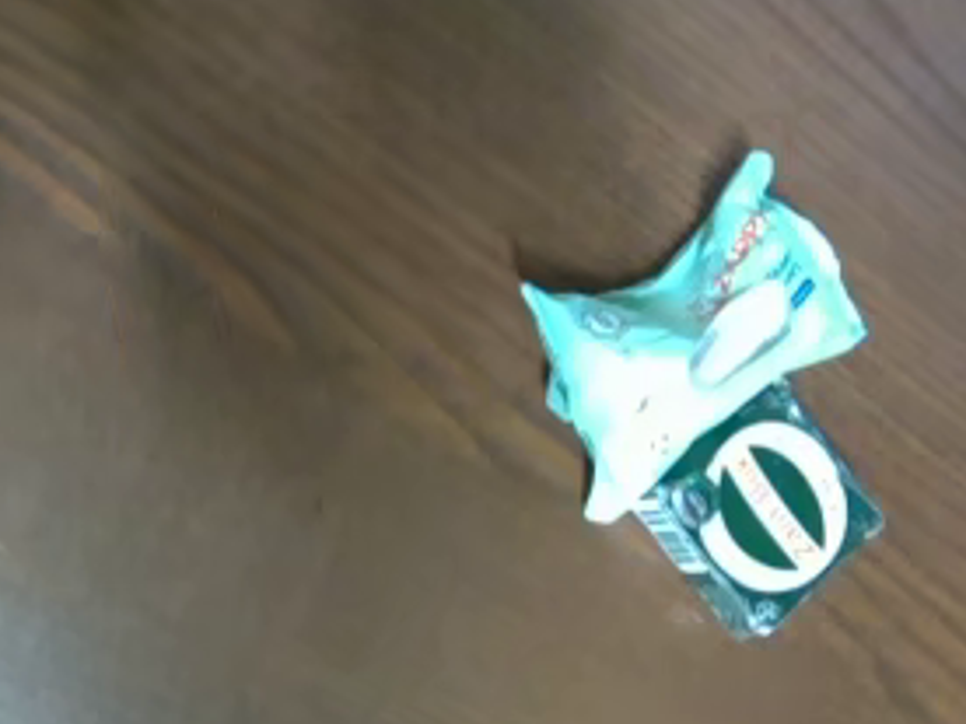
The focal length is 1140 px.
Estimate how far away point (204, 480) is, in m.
0.355
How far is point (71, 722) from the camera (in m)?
0.346
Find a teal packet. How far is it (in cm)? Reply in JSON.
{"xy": [761, 512], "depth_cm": 37.5}
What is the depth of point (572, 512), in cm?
38.5
